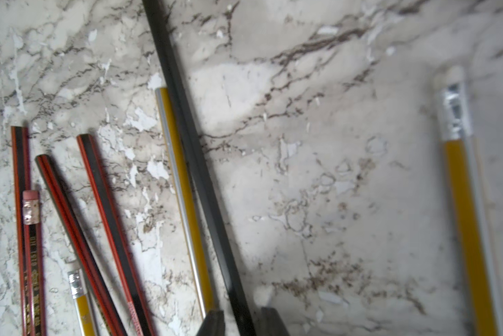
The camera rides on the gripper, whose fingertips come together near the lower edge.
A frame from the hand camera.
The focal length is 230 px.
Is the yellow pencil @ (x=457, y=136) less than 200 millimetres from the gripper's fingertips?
yes
